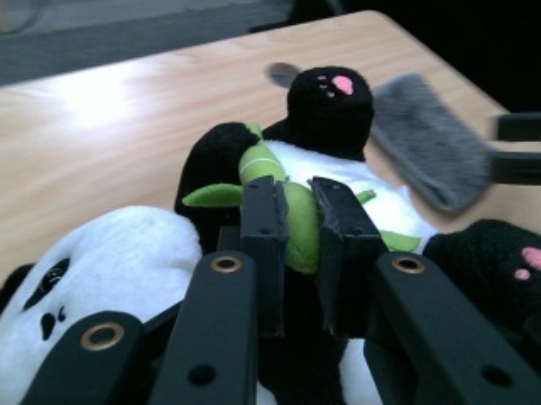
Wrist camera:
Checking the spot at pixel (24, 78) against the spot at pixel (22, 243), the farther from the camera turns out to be the spot at pixel (24, 78).
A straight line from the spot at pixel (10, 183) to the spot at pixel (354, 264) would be 11.7 inches long.
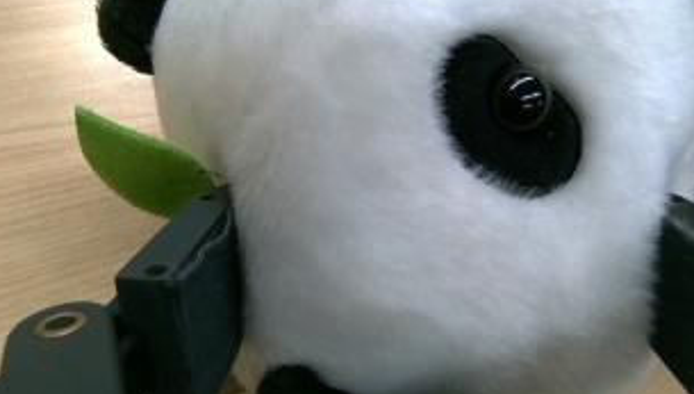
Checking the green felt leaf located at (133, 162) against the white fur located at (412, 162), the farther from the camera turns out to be the green felt leaf.
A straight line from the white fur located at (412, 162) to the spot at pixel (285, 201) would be 0.9 inches long.
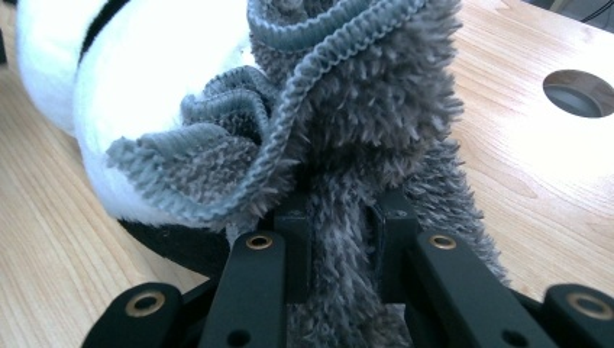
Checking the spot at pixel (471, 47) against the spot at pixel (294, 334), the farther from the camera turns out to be the spot at pixel (471, 47).
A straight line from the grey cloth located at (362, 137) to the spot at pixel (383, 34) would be 1.0 inches long.
